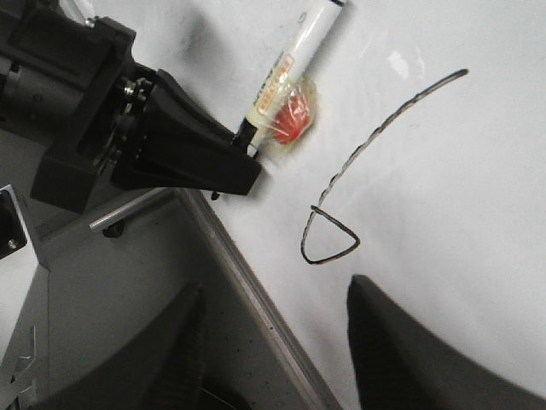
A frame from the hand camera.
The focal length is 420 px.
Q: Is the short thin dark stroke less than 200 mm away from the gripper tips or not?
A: Yes
